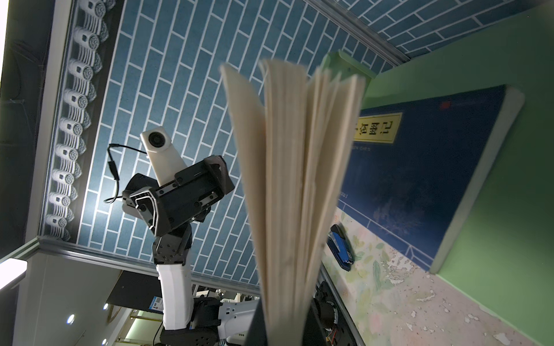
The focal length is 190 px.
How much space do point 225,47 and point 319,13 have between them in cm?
31.1

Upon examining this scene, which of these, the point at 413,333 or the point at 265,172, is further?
the point at 413,333

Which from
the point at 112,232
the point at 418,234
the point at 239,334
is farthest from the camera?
the point at 112,232

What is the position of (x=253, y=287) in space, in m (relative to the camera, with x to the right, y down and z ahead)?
(-0.126, 0.446, 0.877)

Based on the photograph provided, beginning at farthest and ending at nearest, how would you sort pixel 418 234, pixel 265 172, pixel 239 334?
pixel 239 334, pixel 418 234, pixel 265 172

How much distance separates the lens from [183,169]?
29.4cm

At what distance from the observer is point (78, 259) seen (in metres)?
0.670

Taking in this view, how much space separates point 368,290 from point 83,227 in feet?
3.042

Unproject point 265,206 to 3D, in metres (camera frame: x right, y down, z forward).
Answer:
(-0.006, 0.009, 0.070)

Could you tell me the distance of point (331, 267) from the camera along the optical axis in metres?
0.665

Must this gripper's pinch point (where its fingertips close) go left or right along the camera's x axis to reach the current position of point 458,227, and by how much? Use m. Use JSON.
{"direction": "right", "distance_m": 0.127}

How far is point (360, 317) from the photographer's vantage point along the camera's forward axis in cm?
50.3

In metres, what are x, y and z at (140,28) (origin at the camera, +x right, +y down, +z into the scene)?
(-0.391, -0.395, 0.542)

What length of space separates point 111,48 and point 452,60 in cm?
76.4

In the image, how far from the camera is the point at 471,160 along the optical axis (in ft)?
0.446

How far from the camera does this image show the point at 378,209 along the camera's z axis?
20.1 cm

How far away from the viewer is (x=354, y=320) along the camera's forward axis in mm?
516

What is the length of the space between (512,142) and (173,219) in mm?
346

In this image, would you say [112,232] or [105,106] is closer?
[105,106]

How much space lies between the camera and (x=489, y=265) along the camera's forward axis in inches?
4.79

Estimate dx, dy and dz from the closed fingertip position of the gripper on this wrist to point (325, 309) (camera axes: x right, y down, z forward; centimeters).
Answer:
(12.8, 29.8, 47.0)

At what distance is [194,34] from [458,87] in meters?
0.653

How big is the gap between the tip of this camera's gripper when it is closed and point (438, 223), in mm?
129

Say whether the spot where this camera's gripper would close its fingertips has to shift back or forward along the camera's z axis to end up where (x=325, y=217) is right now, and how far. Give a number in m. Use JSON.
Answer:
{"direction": "back", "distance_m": 0.025}

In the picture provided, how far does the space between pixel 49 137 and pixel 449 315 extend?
1061 millimetres

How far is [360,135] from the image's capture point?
258 millimetres
